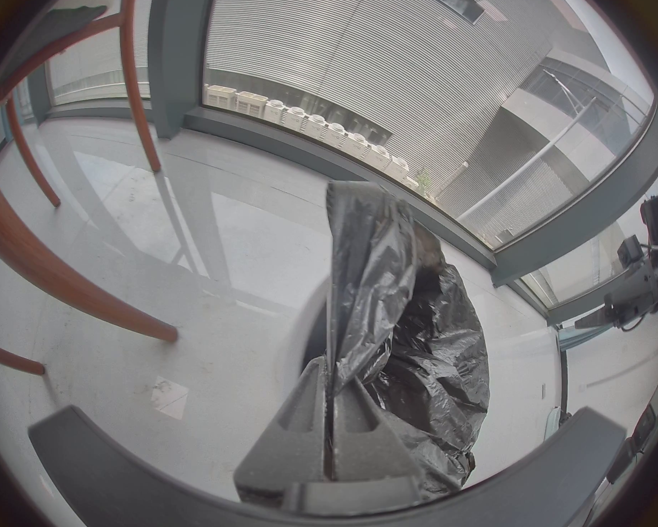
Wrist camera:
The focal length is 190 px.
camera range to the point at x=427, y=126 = 42.8 cm.
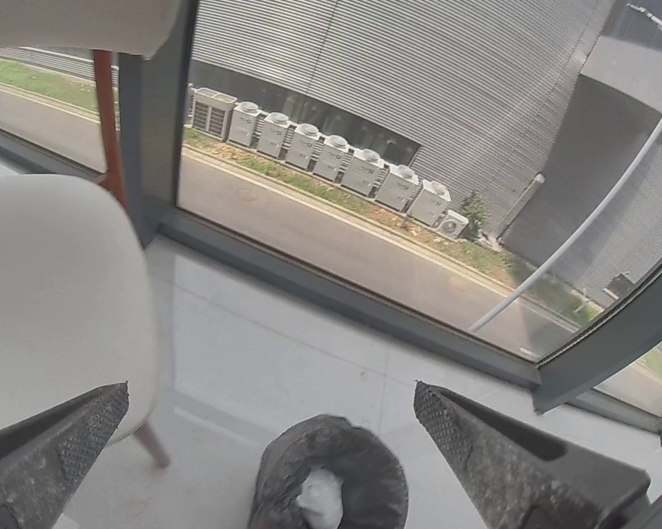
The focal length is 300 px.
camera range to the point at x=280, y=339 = 78.9 cm.
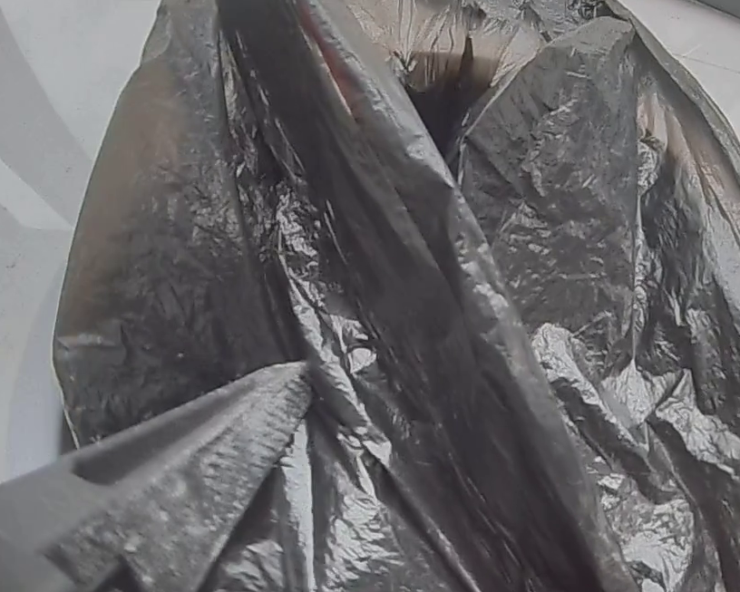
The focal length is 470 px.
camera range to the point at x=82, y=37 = 33.2 cm.
